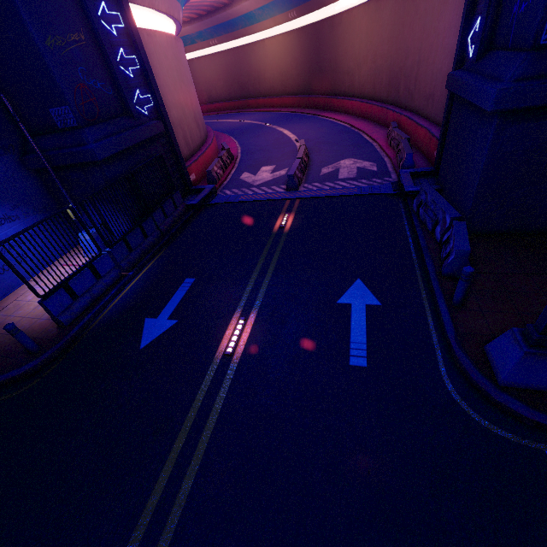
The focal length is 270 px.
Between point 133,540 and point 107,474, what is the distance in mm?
1277

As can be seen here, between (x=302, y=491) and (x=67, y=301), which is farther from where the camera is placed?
(x=67, y=301)

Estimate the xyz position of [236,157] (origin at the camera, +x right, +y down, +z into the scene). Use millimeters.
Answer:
(-2827, -8806, 20797)

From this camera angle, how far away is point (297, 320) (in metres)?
7.24

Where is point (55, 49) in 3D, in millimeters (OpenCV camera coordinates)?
(-7121, -7344, 8953)

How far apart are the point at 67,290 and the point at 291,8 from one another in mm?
36212

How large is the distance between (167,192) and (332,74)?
2527 centimetres

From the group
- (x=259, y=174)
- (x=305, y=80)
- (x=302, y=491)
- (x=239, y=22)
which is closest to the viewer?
(x=302, y=491)

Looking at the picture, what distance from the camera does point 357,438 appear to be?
4.85 metres

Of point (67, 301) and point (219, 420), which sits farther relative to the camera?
point (67, 301)

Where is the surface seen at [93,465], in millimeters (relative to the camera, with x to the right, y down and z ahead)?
(-3436, 3664, 5223)

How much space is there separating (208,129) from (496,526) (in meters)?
28.9

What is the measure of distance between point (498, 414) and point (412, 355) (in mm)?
1611

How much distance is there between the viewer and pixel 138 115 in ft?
39.3

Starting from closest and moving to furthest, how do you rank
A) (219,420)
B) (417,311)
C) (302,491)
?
(302,491)
(219,420)
(417,311)

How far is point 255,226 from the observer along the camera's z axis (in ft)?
38.8

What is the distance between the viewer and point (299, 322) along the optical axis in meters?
7.15

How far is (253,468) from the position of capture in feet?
15.6

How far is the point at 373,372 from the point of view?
576 cm

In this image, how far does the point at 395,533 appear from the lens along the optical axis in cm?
384

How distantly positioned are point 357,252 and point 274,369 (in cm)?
495

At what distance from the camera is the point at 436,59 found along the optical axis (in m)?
13.8
